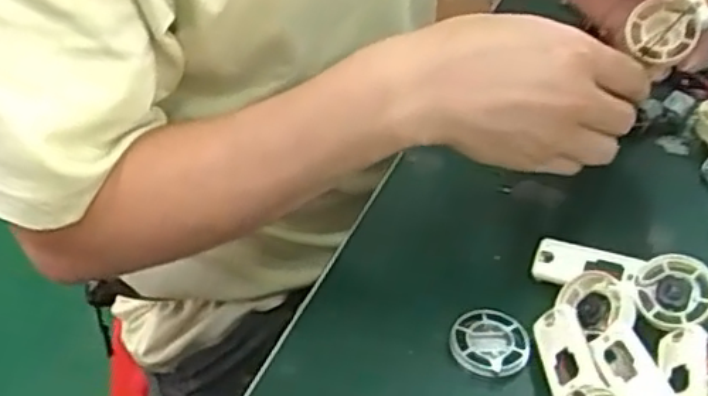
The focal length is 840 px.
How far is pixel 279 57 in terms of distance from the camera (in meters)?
0.478

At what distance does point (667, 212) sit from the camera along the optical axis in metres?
0.527

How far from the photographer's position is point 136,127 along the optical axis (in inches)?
17.55

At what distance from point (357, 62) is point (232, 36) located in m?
0.077

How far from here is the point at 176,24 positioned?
1.475ft

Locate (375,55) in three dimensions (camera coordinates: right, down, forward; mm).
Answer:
(11, -73, 429)

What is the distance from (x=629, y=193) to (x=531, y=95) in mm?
170

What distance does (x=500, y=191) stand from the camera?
1.758 ft

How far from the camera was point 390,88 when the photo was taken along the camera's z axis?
1.378 ft

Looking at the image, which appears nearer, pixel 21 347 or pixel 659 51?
pixel 659 51

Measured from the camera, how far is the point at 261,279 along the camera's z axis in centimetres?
60.4

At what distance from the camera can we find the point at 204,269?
595 mm

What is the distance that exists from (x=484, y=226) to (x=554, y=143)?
3.92 inches

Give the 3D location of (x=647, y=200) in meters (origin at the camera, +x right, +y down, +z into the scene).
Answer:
(0.189, 0.001, 0.540)

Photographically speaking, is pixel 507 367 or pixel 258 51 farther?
pixel 258 51

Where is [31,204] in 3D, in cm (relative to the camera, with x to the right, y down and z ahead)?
(-16.2, 0.3, 42.1)

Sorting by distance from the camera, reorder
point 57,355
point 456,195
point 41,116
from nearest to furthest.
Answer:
point 41,116, point 456,195, point 57,355

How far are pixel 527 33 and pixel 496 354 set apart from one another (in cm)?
16.3

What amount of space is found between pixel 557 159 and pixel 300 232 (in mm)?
223

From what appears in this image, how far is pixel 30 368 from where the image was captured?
1.366 m

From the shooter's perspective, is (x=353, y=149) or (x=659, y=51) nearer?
(x=353, y=149)

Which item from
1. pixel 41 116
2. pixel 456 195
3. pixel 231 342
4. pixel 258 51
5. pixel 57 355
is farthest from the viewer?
pixel 57 355

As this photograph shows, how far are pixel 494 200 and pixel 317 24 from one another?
0.524ft
